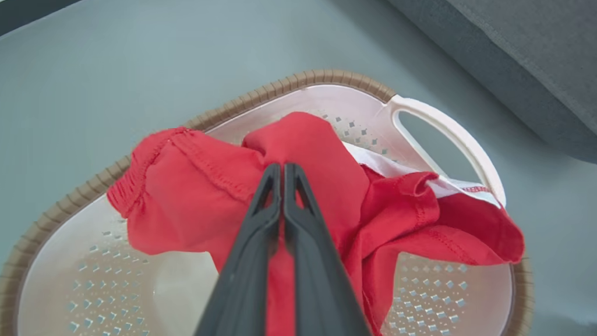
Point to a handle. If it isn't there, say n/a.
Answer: (448,131)
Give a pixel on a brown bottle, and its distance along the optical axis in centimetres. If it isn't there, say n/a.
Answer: n/a
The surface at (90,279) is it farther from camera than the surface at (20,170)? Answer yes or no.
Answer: no
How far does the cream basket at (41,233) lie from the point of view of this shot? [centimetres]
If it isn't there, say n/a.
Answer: 15.0 cm
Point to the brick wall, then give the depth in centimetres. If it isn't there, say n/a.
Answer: n/a
